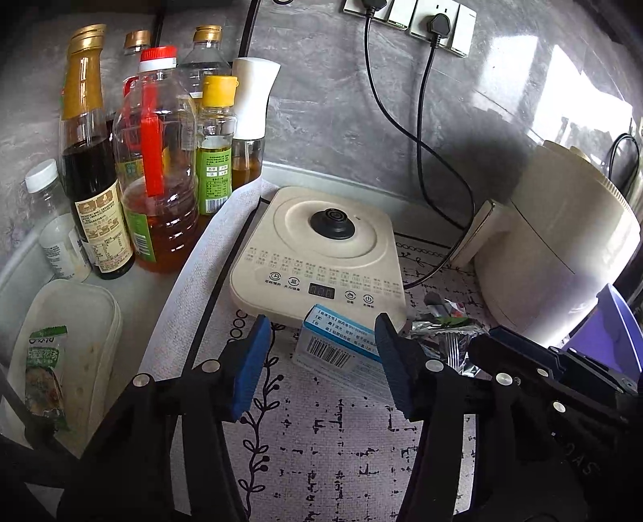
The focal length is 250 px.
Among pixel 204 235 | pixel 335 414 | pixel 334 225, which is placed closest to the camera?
pixel 335 414

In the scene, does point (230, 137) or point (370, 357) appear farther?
point (230, 137)

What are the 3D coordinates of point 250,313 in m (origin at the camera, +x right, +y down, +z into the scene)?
(-0.060, 0.048, 0.202)

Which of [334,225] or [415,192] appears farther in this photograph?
[415,192]

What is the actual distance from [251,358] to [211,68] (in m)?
0.31

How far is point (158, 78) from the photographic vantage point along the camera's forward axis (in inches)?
4.76

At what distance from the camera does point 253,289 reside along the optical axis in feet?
0.68

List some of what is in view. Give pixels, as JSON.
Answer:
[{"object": "black cord", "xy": [419, 160]}]

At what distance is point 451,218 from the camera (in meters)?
0.38

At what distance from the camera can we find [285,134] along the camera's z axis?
32.6 cm

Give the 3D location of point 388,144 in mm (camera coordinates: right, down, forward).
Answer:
(99, -165, 325)

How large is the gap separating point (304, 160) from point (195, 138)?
19.6cm

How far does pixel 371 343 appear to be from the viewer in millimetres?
154

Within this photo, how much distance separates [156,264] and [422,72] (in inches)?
15.78

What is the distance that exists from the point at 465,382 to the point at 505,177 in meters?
0.42

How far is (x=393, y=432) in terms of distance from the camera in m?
0.16

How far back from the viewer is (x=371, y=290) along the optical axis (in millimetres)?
238

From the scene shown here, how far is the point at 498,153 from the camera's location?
0.993 ft
